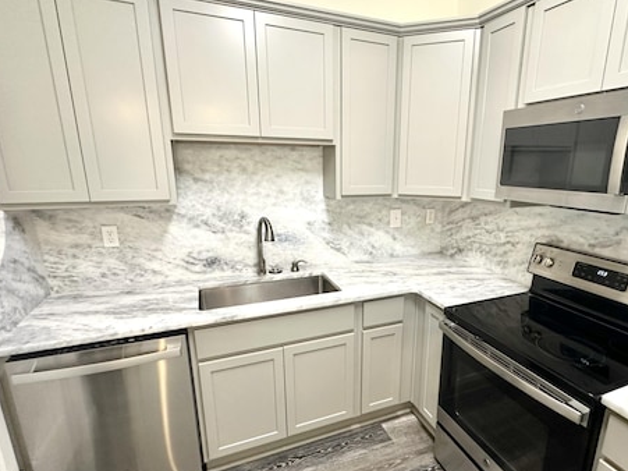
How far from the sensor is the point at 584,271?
5.10 feet

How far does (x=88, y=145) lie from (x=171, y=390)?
3.86ft

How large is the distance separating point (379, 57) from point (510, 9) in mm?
708

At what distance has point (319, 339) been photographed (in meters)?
1.94

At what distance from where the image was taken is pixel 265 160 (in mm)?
2313

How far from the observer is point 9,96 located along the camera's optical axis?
5.52 ft

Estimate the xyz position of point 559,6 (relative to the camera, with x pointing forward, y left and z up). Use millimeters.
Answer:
(1442, -1049, 970)

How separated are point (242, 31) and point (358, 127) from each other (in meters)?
0.75

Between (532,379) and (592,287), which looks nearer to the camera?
(532,379)

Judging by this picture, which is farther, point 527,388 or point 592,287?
point 592,287

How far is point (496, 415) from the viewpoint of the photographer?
55.5 inches

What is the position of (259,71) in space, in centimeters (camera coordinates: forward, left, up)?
(193, 26, 83)

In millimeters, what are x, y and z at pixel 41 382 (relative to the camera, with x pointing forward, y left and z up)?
(1570, 1084, -604)

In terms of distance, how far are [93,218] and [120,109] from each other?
2.12ft

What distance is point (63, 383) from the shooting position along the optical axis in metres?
1.59

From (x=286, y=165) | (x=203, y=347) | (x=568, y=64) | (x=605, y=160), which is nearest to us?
(x=605, y=160)

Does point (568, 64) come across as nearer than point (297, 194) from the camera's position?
Yes

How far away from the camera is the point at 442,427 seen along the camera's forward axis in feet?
5.89

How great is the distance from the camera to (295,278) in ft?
7.62

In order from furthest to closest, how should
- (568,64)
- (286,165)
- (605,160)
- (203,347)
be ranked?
(286,165) → (203,347) → (568,64) → (605,160)

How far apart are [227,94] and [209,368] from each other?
53.6 inches

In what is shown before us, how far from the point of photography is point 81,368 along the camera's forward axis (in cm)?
158

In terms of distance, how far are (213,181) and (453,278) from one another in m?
1.59
